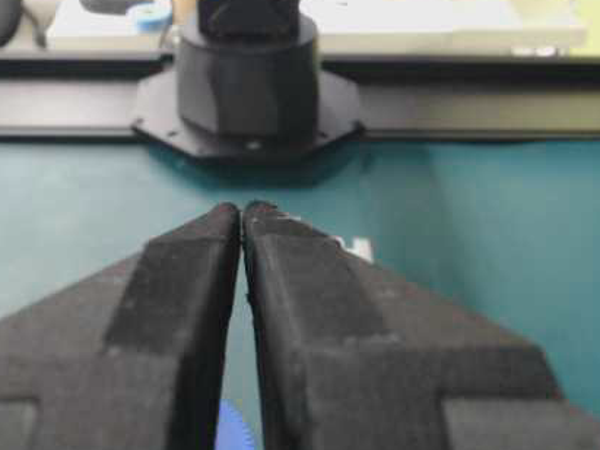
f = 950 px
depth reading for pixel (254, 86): 70.9 centimeters
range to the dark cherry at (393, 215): No dark cherry visible
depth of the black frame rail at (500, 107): 88.9 centimeters
